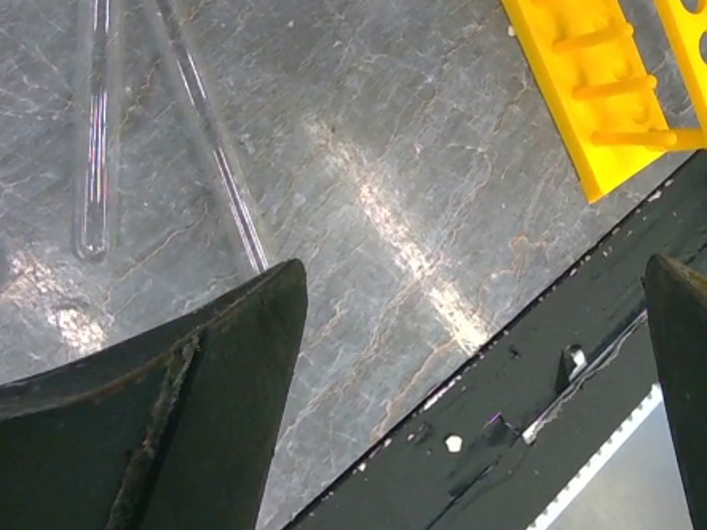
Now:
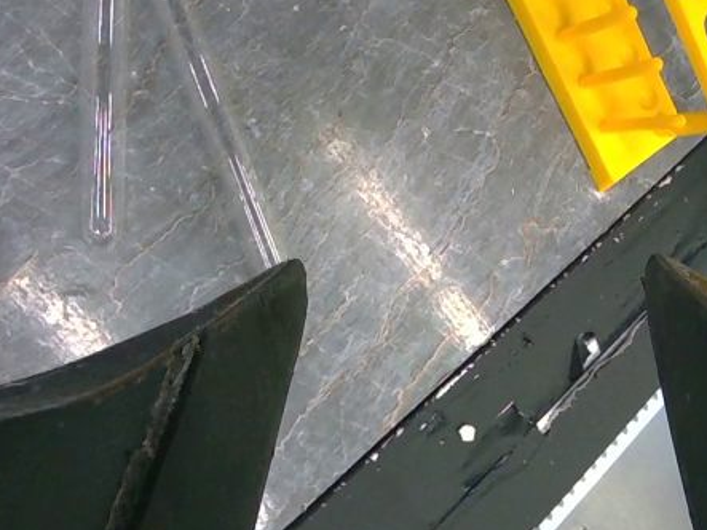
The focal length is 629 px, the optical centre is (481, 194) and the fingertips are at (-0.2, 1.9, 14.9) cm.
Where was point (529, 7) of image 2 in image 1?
[527, 18]
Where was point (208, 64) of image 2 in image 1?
[202, 80]
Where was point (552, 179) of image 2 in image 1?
[543, 194]
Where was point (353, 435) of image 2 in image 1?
[341, 445]
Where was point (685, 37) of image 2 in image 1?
[677, 59]
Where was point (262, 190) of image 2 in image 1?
[254, 205]
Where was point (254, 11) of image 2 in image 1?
[249, 27]
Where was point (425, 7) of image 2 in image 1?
[419, 23]
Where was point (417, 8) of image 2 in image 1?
[411, 24]
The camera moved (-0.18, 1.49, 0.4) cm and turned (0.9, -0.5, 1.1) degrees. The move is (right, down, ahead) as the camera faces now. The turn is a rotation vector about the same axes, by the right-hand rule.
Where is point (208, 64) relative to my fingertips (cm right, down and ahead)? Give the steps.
Same point in image 1: (202, 80)
Lens distortion: small
With the camera's turn undone = (202, 80) rotated by (-0.9, 0.5, -1.1) degrees = (207, 96)
Parallax in y = 96 - 64 = 32 px
Pixels from centre = 96 - 194 = -98 px
Depth = (focal length * move down - pixels from centre * move ahead) / parallax = (629 * 1.49 - (-98) * 0.4) / 32 = (937.21 - (-39.2)) / 32 = 976.41 / 32 = 30.5 cm
Right of the camera ~ -13.4 cm
Down from the camera ~ -6.3 cm
Offset = (right, down, depth) - fingertips = (-13.4, -6.3, 30.5) - (-0.2, 1.9, 14.9) = (-13.2, -8.2, 15.6) cm
Between the fingers? no
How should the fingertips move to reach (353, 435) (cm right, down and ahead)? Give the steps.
Same point in image 1: (341, 445)
Lens distortion: small
With the camera's turn undone = (341, 445) rotated by (-0.9, 0.5, -1.1) degrees = (351, 459)
Parallax in y = 459 - 435 = 24 px
Pixels from centre = 459 - 194 = 265 px
Depth = (focal length * move down - pixels from centre * move ahead) / parallax = (629 * 1.49 - 265 * 0.4) / 24 = (937.21 - 106) / 24 = 831.21 / 24 = 34.6 cm
Right of the camera ~ -7.1 cm
Down from the camera ~ 13.4 cm
Offset = (right, down, depth) - fingertips = (-7.1, 13.4, 34.6) - (-0.2, 1.9, 14.9) = (-6.9, 11.5, 19.7) cm
Between the fingers? no
